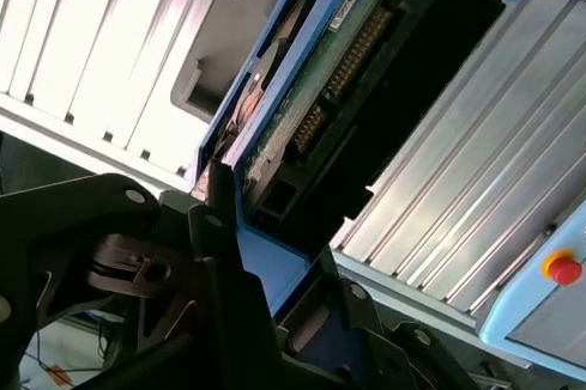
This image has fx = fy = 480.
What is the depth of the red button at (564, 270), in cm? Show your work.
Physical size ~ 3.2 cm
Edges: (552, 262), (578, 279)
Size in the image = sqrt((578 - 552)**2 + (279 - 262)**2) = 31 px
Depth = focal length * physical size / size in the image = 480 * 3.2 / 31 = 49.5 cm
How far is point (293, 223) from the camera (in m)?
0.135
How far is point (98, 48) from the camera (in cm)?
42.4
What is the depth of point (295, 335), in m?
0.129
